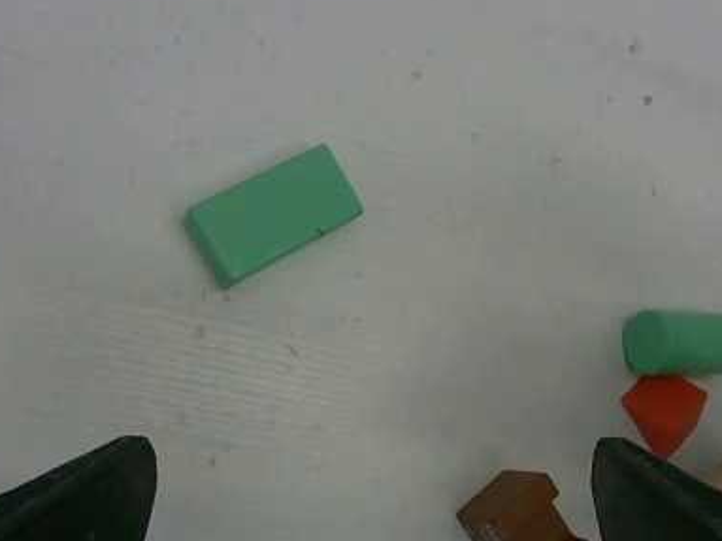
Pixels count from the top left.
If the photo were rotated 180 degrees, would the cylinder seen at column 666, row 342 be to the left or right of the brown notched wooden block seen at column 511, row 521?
left
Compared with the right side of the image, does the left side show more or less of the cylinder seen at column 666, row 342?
less
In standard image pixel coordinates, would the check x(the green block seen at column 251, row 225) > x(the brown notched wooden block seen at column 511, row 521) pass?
no
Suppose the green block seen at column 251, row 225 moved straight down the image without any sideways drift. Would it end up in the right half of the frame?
no
